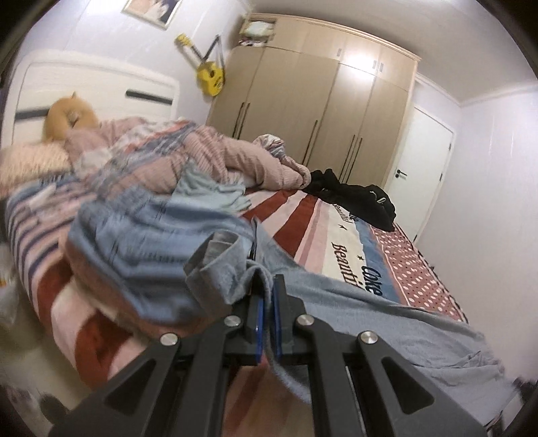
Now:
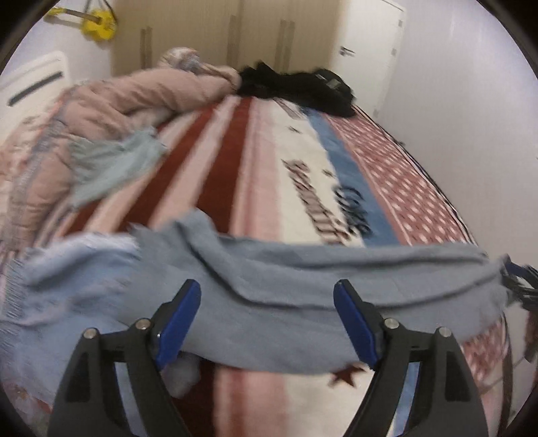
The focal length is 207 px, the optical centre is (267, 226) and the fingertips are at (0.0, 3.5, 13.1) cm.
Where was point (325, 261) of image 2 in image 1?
[348, 291]
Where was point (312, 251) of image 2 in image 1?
[341, 284]
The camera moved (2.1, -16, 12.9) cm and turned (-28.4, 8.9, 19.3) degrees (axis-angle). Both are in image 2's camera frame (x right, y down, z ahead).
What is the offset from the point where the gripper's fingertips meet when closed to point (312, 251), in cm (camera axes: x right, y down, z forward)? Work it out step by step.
In image 1: (341, 284)
Lens distortion: small
Without the rotation = (341, 284) rotated by (28.4, -8.9, -19.3) degrees = (304, 159)
Parallax in y = 159 − 251 = -92 px
Pixels from centre = 159 − 226 = -67 px
Depth = (focal length × move down − pixels from centre × move ahead) / parallax = (207 × (-16) − (-67) × 12.9) / (-92) = (-3312 − (-864.3)) / (-92) = -2447.7 / (-92) = 26.6 cm
Right of the camera = (x − centre x) × depth / focal length = (312 − 267) × 26.6 / 207 = 5.8 cm
Down from the camera = (y − centre y) × depth / focal length = (251 − 226) × 26.6 / 207 = 3.2 cm
From the fingertips = (right, down, depth) − fingertips = (5.8, 3.2, 26.6) − (0.0, 3.5, 13.1) = (5.8, -0.3, 13.5) cm
Is that point where the fingertips would close? no
